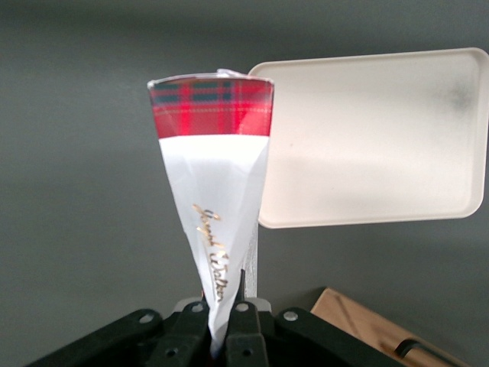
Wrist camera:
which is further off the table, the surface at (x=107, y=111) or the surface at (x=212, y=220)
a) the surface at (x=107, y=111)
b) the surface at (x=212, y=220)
b) the surface at (x=212, y=220)

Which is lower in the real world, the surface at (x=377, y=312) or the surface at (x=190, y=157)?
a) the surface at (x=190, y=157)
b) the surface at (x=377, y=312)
b) the surface at (x=377, y=312)

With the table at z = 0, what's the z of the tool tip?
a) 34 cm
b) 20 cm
a) 34 cm

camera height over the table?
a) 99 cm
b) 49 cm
b) 49 cm

